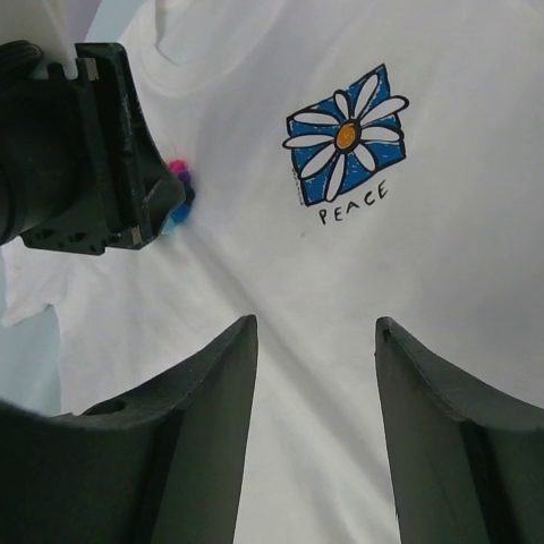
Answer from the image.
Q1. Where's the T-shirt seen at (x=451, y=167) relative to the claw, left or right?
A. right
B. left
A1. A. right

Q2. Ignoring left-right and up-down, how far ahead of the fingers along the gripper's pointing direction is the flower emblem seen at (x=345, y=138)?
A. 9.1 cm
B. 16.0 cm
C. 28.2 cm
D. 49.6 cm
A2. B. 16.0 cm

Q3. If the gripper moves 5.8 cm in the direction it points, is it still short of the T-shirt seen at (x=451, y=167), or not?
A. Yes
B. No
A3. A. Yes

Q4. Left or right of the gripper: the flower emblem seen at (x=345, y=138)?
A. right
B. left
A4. A. right

